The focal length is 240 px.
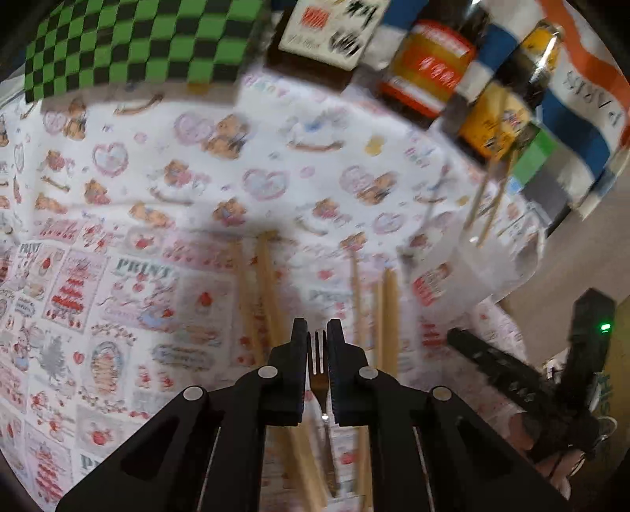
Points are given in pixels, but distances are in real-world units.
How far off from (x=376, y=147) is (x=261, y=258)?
14.0 centimetres

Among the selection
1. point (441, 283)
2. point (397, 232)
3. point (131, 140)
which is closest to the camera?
point (131, 140)

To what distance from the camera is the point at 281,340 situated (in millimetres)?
177

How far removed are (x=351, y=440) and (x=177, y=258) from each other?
0.676ft

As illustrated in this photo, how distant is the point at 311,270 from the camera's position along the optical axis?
9.28 inches

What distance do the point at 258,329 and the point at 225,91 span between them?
0.563 feet

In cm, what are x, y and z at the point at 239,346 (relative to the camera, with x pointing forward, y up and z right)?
(16.5, -6.2, -5.4)

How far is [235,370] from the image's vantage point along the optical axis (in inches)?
6.02

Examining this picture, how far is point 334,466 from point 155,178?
0.259 meters

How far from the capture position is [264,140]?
154 millimetres

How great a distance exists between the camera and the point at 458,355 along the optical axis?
233 mm

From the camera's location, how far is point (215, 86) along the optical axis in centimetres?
11.3

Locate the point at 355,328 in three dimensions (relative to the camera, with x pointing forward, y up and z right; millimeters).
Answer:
(212, -59, 38)

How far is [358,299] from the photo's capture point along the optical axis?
23.4 centimetres

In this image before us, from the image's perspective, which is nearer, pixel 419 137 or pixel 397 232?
pixel 419 137

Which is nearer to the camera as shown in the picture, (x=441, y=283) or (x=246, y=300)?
(x=246, y=300)

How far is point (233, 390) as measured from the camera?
68mm

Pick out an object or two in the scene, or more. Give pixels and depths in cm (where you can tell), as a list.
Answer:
- loose chopsticks [268, 292]: 20.2 cm
- metal fork [320, 370]
- patterned cloth [158, 189]: 16.5 cm
